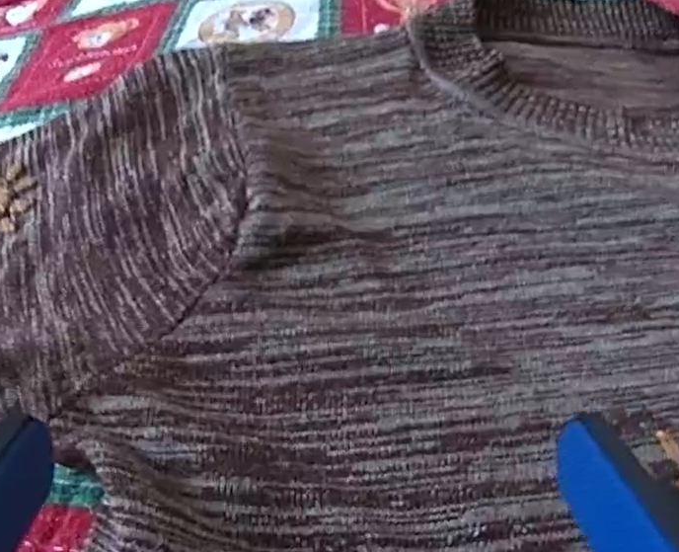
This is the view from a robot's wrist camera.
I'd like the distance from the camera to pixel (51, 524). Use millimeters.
Looks like 136 millimeters.
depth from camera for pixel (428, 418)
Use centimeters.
Roughly 14.9 centimeters.
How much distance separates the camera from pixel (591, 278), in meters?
Close to 0.174 meters.
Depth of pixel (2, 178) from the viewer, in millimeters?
The depth is 229 millimeters.
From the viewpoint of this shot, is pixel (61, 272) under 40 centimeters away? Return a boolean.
true
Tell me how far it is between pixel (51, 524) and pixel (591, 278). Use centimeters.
16.9 centimeters or so.
